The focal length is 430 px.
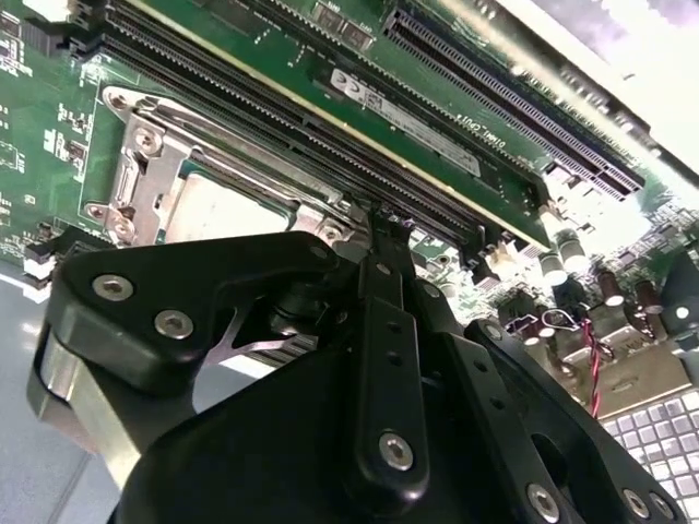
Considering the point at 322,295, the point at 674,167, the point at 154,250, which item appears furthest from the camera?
the point at 674,167

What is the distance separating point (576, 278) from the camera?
6.66 inches

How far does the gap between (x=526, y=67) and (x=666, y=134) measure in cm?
7.3

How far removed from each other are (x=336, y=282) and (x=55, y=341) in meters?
0.063

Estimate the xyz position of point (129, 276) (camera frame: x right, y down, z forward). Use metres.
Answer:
(-0.040, 0.003, 0.078)

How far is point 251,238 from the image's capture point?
0.108 m

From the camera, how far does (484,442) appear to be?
0.240ft

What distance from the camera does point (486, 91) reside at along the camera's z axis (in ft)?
0.365

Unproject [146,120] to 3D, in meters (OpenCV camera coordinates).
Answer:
(-0.063, -0.043, 0.135)

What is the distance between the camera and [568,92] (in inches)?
4.68

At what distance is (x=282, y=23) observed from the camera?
109 millimetres

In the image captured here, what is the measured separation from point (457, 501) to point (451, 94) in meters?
0.103

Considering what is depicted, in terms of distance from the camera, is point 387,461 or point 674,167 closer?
point 387,461

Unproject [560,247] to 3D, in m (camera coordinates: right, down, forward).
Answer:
(0.078, -0.004, 0.158)

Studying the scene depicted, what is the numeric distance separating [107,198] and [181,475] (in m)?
0.143

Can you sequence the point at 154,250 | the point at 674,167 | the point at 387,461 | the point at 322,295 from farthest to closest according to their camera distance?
the point at 674,167
the point at 322,295
the point at 154,250
the point at 387,461

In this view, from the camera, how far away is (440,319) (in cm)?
11.6

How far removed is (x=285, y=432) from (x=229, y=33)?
83 mm

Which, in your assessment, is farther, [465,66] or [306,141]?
[306,141]

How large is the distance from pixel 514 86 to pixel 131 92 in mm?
113

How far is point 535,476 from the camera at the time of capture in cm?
6.9

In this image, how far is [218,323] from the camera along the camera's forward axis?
0.308ft

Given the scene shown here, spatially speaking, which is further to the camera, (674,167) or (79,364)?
(674,167)
